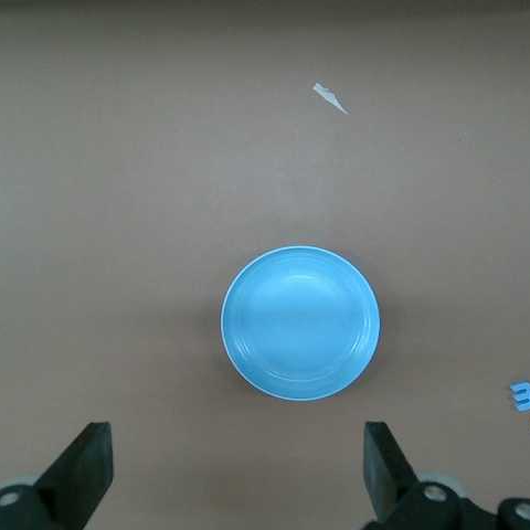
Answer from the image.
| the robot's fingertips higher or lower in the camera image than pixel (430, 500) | higher |
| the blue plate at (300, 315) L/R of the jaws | right |
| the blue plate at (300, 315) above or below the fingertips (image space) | above |
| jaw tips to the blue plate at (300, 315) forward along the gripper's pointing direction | 388 millimetres |
